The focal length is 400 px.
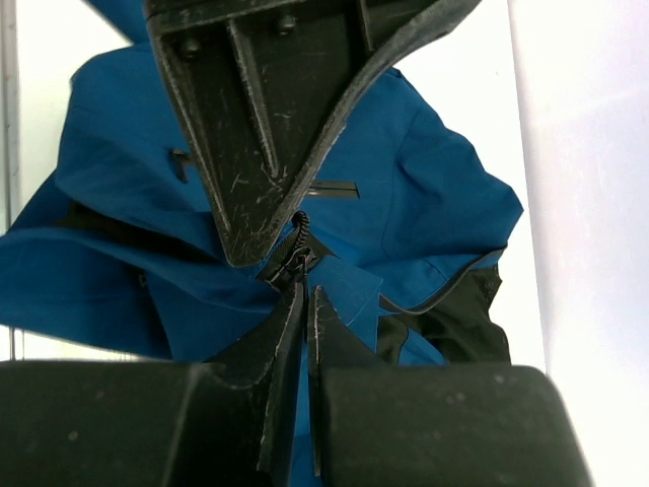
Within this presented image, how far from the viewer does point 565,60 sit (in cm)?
64.5

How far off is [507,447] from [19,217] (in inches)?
12.32

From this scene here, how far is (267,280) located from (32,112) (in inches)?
9.44

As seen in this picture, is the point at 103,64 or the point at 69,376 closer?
the point at 69,376

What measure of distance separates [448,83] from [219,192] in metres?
0.532

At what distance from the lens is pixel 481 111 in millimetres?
615

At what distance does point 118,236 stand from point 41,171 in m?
0.131

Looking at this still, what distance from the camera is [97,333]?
0.890 ft

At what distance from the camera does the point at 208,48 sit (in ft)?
0.399

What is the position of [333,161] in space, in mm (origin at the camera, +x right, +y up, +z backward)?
(8, 81, -366)

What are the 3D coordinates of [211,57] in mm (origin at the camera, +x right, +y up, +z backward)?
(-35, 60, -123)

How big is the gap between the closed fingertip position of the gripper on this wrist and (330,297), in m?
0.011

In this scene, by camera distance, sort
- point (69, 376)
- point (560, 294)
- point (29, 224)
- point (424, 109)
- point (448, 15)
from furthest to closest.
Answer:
point (560, 294), point (424, 109), point (29, 224), point (448, 15), point (69, 376)

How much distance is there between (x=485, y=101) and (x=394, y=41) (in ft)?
1.925

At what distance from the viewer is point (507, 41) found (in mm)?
687

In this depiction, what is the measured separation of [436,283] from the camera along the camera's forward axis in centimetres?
37.3

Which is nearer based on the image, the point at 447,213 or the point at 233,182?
the point at 233,182

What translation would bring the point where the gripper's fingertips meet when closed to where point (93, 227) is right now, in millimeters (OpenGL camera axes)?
(-113, 28, -55)

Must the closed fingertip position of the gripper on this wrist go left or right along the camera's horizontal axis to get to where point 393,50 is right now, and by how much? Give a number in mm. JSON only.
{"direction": "right", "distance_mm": 27}

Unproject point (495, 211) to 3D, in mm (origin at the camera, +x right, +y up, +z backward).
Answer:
(177, 40, -411)

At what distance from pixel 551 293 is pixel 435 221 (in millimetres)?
386

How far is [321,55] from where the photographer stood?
0.122 metres

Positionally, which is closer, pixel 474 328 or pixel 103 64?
pixel 103 64

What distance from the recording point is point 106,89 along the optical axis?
26.3 centimetres

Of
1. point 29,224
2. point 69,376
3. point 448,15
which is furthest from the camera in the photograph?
point 29,224

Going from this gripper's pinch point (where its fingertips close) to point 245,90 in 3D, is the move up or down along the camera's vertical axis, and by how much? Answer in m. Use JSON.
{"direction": "up", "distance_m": 0.065}

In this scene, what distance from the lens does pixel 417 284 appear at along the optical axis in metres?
0.361
